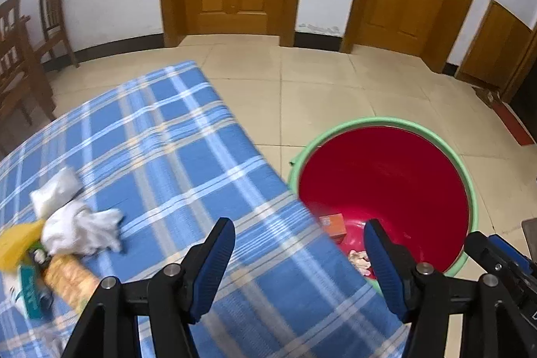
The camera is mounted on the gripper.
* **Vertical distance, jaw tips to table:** 0.058 m.
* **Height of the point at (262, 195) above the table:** 0.000 m.
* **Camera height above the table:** 0.181 m.
